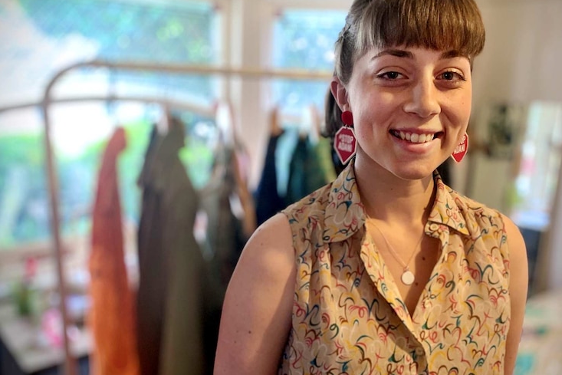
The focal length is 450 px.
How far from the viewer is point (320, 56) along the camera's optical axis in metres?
0.82

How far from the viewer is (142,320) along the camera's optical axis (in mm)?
1016

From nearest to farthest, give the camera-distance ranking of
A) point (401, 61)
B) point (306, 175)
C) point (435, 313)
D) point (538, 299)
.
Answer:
point (401, 61) < point (435, 313) < point (306, 175) < point (538, 299)

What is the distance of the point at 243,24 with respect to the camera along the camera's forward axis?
1.71 meters

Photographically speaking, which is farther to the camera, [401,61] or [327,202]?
[327,202]

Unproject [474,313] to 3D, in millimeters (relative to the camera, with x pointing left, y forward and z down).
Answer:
(-200, 457, 130)

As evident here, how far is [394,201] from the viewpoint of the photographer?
17.9 inches

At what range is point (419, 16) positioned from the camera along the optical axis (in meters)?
0.38

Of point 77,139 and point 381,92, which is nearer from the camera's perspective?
point 381,92

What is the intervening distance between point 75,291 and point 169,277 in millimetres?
844

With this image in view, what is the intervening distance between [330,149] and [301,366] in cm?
28

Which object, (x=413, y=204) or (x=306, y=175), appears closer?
(x=413, y=204)

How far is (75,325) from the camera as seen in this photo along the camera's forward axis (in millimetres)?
1518

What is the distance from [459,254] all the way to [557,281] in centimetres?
100

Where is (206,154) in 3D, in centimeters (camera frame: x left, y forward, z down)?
(26, 159, -12)

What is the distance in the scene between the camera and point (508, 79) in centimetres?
103

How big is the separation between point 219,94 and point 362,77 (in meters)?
1.49

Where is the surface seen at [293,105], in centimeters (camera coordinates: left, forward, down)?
(-4, 128, -24)

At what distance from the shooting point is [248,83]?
1.80 meters

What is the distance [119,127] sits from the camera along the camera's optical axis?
1037 millimetres

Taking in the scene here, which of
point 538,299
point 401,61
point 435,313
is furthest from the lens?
point 538,299

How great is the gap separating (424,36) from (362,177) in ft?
0.50

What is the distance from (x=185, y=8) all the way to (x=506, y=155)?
125 centimetres
